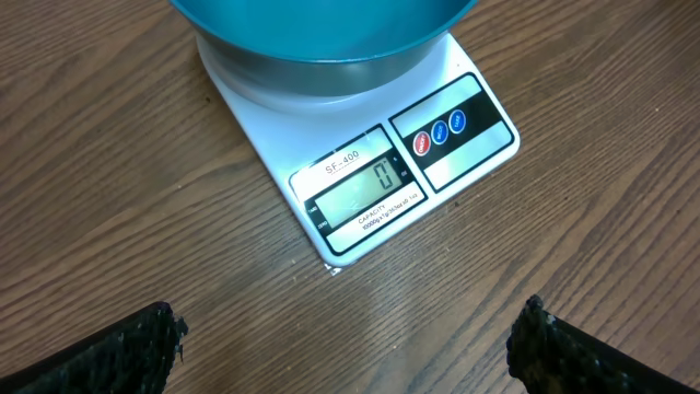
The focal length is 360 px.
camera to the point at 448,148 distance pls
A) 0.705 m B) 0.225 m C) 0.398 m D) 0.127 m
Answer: B) 0.225 m
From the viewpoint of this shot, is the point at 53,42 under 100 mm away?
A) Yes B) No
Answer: B) No
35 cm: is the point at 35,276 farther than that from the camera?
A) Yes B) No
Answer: B) No
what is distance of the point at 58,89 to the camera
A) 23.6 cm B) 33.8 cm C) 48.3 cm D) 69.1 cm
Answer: A) 23.6 cm
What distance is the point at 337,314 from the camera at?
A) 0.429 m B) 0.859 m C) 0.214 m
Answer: C) 0.214 m
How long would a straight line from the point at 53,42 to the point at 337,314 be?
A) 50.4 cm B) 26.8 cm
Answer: B) 26.8 cm
